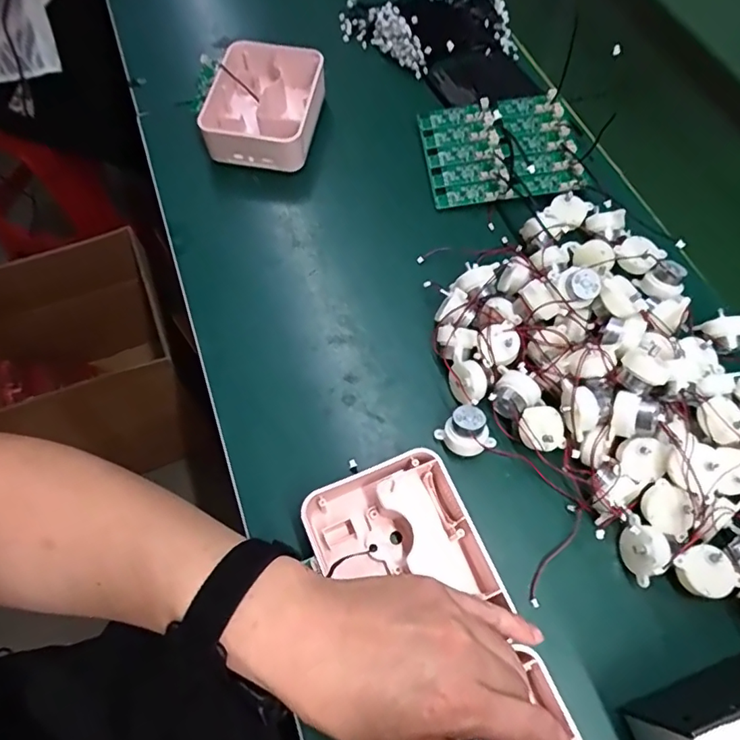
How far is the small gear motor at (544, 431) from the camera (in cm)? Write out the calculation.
Opposite edges: (541, 405), (541, 452)
Physical size ≈ 3.5 cm
Size in the image = 452 - 405 = 47 px
Focal length ≈ 520 px
Distance from the camera = focal length × physical size / size in the image = 520 × 3.5 / 47 = 38.7 cm
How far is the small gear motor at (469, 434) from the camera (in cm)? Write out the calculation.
Opposite edges: (455, 408), (495, 446)
Physical size ≈ 4.1 cm
Size in the image = √((495 - 455)² + (446 - 408)²) = 55 px
Distance from the camera = focal length × physical size / size in the image = 520 × 4.1 / 55 = 38.8 cm
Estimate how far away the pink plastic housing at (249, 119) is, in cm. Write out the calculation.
Opposite edges: (262, 42), (262, 169)
Physical size ≈ 12.5 cm
Size in the image = 169 - 42 = 127 px
Distance from the camera = focal length × physical size / size in the image = 520 × 12.5 / 127 = 51.2 cm
